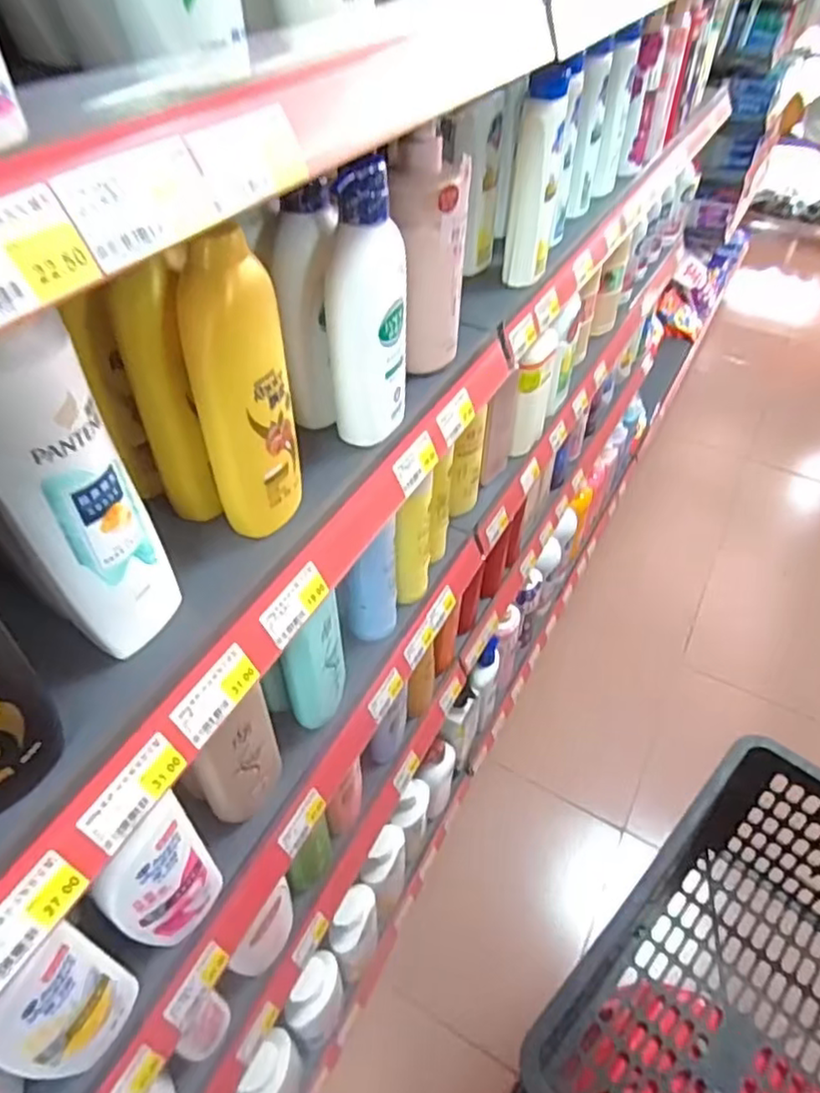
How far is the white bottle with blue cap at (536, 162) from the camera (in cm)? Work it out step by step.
Edge pixels: (550, 66), (523, 288)
Actual size ~ 24.1 cm
Size in pixels = sqrt((550 - 523)**2 + (288 - 66)**2) = 224 px
Focal length ~ 660 px
Depth = focal length * actual size / size in pixels = 660 * 24.1 / 224 = 71.0 cm
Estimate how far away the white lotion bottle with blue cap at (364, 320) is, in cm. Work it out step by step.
Edge pixels: (366, 158), (364, 448)
Actual size ~ 21.7 cm
Size in pixels = sqrt((366 - 364)**2 + (448 - 158)**2) = 290 px
Depth = focal length * actual size / size in pixels = 660 * 21.7 / 290 = 49.4 cm
